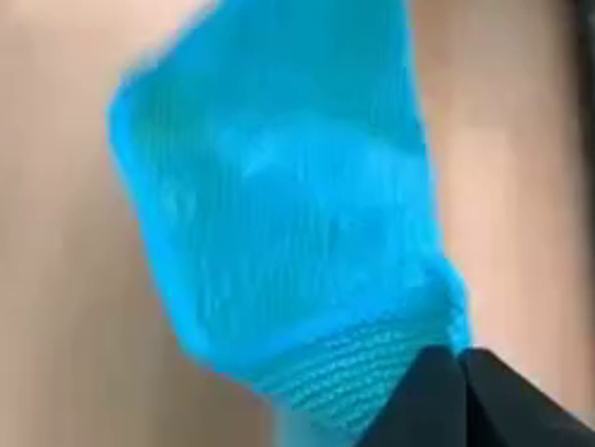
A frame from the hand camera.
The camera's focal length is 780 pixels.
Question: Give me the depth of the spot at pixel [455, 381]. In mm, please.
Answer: Around 90 mm.

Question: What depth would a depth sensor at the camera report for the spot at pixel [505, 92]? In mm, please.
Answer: Around 490 mm.

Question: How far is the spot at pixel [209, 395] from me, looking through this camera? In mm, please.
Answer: Around 333 mm.

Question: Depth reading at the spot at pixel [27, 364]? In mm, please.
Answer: Around 310 mm.

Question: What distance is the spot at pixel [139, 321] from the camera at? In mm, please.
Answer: Around 335 mm.

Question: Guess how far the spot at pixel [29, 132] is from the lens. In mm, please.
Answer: Around 351 mm.

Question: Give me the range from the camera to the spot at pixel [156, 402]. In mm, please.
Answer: Around 323 mm.

